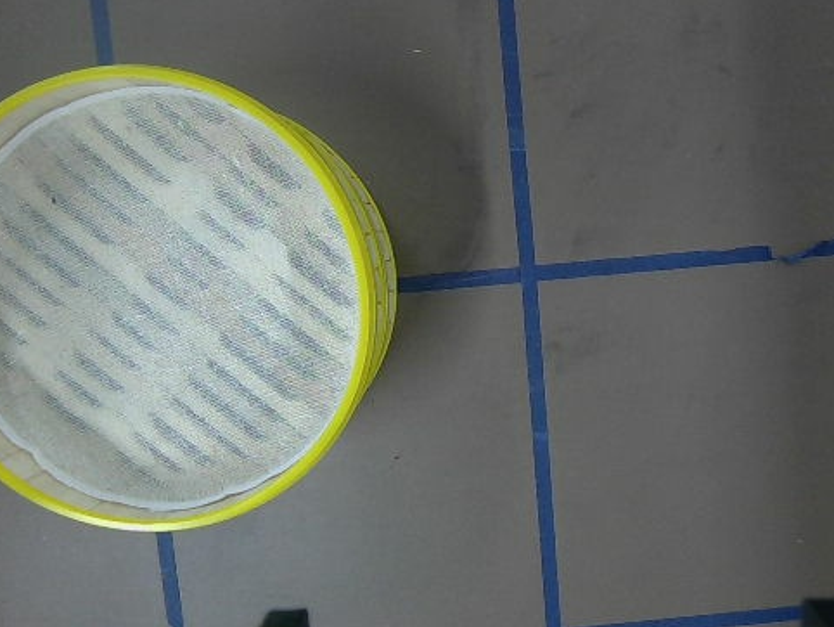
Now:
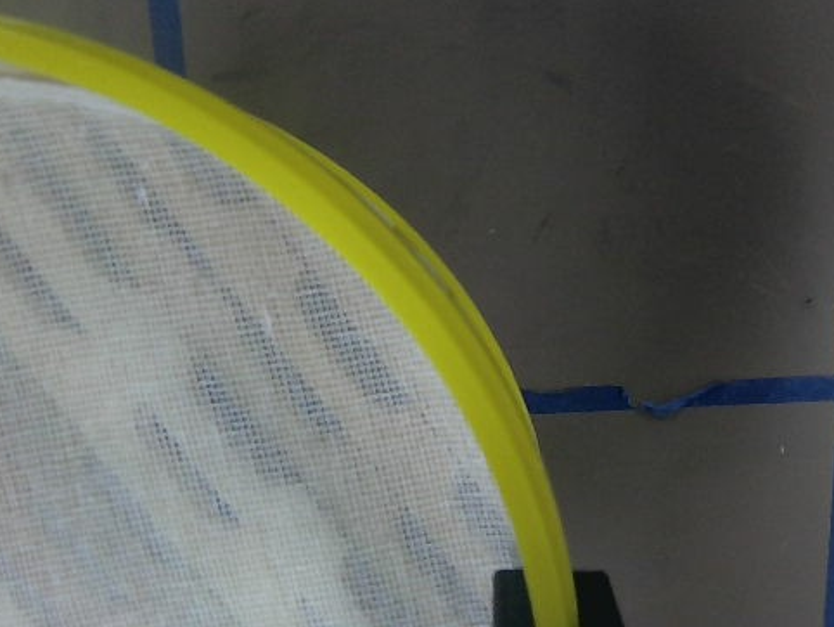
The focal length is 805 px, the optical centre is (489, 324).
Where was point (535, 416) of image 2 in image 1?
[717, 266]
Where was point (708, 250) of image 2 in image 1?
[813, 162]
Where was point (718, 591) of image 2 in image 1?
[832, 376]
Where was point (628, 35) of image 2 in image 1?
[762, 44]
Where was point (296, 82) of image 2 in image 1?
[580, 77]
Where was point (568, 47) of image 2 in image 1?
[729, 52]
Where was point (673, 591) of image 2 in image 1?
[805, 377]
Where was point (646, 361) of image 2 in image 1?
[781, 230]
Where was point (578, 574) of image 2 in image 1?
on the gripper
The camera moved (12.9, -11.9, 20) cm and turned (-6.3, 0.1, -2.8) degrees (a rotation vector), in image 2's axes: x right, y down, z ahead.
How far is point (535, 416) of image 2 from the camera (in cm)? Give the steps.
In image 1: (717, 266)
Lens distortion: small
Without the rotation = (717, 266) rotated by (6.3, -0.1, 2.8) degrees = (723, 187)
Disparity in y = 187 - 416 = -229 px
Pixels from centre = 187 - 324 = -137 px
Depth = (focal length * move down - pixels from centre * move ahead) / disparity = (805 * (-11.9) - (-137) * 20) / (-229) = (-9579.5 - (-2740)) / (-229) = -6839.5 / (-229) = 29.9 cm
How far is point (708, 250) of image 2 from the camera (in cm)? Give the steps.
In image 1: (813, 162)
Lens distortion: small
Without the rotation = (813, 162) rotated by (6.3, -0.1, 2.8) degrees = (830, 84)
Disparity in y = 84 - 250 = -166 px
Pixels from centre = 84 - 324 = -240 px
Depth = (focal length * move down - pixels from centre * move ahead) / disparity = (805 * (-11.9) - (-240) * 20) / (-166) = (-9579.5 - (-4800)) / (-166) = -4779.5 / (-166) = 28.8 cm
